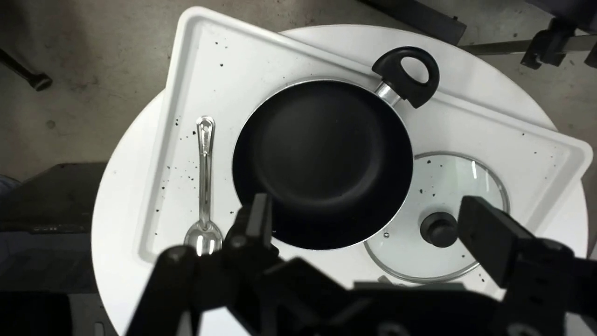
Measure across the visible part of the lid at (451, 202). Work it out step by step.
Physical span ≈ 25.3 cm
Endpoints: (406, 280), (476, 160)
Apparent span = √((476 − 406)² + (280 − 160)²) = 139 px
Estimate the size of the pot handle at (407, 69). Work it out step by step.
Physical span ≈ 8.0 cm
Endpoints: (387, 52), (434, 92)
Apparent span = √((434 − 387)² + (92 − 52)²) = 62 px
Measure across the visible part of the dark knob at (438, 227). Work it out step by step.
Physical span ≈ 5.9 cm
Endpoints: (438, 212), (438, 247)
Apparent span = 247 − 212 = 35 px
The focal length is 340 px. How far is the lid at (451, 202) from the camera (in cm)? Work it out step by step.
Distance = focal length × physical span ÷ apparent span = 340 × 25.3 ÷ 139 = 61.9 cm
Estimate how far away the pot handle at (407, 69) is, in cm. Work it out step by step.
Distance = focal length × physical span ÷ apparent span = 340 × 8.0 ÷ 62 = 43.9 cm
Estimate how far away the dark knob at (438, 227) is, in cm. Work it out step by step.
Distance = focal length × physical span ÷ apparent span = 340 × 5.9 ÷ 35 = 57.3 cm
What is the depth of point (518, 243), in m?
0.119
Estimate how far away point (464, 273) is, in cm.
64.2
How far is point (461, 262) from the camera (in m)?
0.632
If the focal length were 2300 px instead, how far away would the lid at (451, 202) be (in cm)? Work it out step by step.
Distance = focal length × physical span ÷ apparent span = 2300 × 25.3 ÷ 139 = 418.6 cm
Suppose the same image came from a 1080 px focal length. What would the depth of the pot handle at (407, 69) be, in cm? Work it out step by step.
Distance = focal length × physical span ÷ apparent span = 1080 × 8.0 ÷ 62 = 139.4 cm
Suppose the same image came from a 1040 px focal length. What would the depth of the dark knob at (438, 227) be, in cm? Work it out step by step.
Distance = focal length × physical span ÷ apparent span = 1040 × 5.9 ÷ 35 = 175.3 cm
